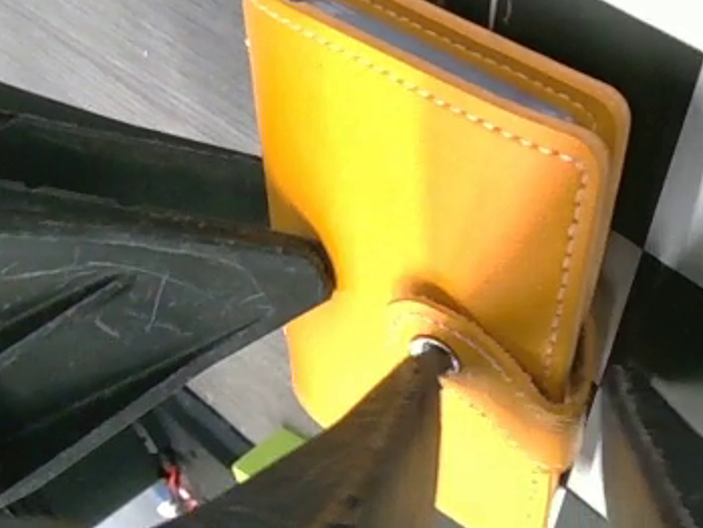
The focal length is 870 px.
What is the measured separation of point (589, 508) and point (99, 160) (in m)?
0.123

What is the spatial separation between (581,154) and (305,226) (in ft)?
0.231

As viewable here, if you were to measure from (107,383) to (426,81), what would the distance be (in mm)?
94

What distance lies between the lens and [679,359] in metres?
0.136

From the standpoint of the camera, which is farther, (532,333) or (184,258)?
(184,258)

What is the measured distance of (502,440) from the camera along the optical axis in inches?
6.07

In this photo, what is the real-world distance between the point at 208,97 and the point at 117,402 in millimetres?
111

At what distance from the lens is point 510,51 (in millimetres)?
117

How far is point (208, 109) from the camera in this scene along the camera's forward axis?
0.263m

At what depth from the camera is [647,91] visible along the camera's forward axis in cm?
11.6

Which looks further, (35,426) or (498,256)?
(35,426)

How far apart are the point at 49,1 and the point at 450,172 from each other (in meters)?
0.226

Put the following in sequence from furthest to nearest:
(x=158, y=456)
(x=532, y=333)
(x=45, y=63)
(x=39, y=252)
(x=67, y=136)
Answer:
1. (x=158, y=456)
2. (x=45, y=63)
3. (x=67, y=136)
4. (x=39, y=252)
5. (x=532, y=333)

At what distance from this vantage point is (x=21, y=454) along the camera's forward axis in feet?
0.583

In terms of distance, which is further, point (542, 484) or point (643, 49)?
point (542, 484)

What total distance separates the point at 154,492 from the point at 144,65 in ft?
0.782

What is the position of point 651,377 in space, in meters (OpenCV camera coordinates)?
(0.052, 0.020, 0.144)

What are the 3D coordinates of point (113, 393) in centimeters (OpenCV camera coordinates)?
(-4.4, 2.5, 17.8)

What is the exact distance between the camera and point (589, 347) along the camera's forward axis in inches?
5.57

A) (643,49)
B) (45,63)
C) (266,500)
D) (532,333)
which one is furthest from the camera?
(45,63)

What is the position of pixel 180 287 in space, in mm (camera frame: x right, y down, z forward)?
(-30, 4, 167)

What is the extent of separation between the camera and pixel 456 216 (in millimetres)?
133

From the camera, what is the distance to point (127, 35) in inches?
10.99
